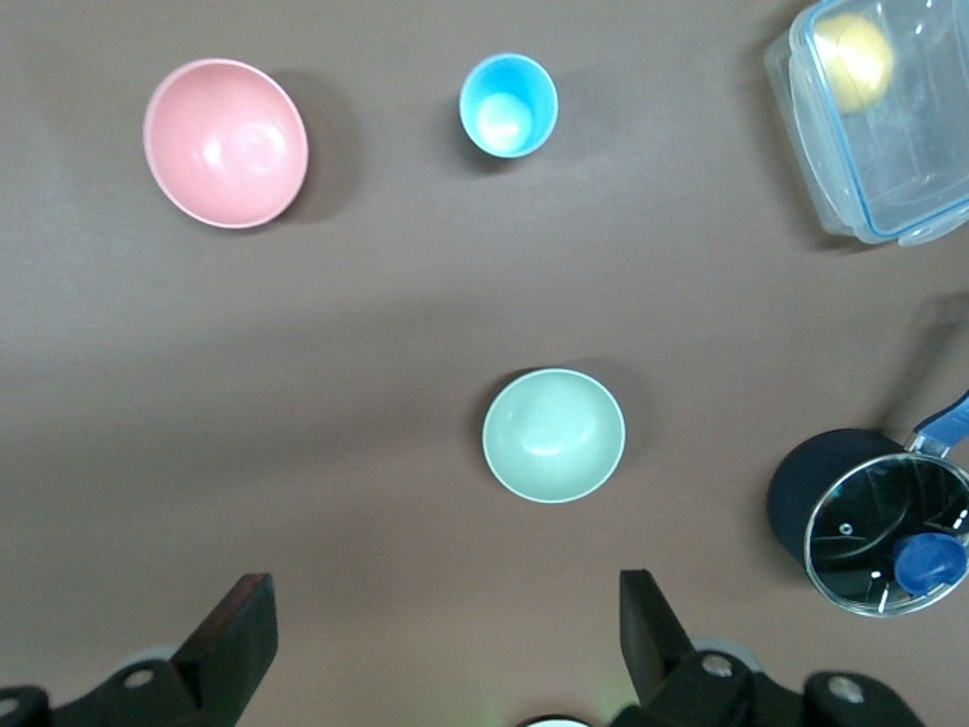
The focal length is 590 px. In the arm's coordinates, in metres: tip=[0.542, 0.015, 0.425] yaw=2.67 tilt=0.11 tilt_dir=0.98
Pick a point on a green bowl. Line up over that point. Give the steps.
Green bowl: pixel (553, 439)
Spot straight below the gripper: (478, 328)
Gap right in the image ~ 0.075 m
Gap up in the image ~ -0.117 m
Image right, in the arm's axes = (cos(yaw), sin(yaw)) = (cos(2.67), sin(2.67)) = (-0.891, 0.454)
Image up, in the arm's axes = (-sin(yaw), cos(yaw)) = (-0.454, -0.891)
Move = gap right * image right + gap up * image up = 0.075 * (-0.891, 0.454) + (-0.117) * (-0.454, -0.891) = (-0.014, 0.138) m
New position = tip + move = (0.542, 0.015) + (-0.014, 0.138) = (0.528, 0.153) m
Distance to move = sqrt((-0.014)**2 + 0.138**2) = 0.139 m
Lined up before the move (within 0.02 m)? 0.139 >= 0.02, so no
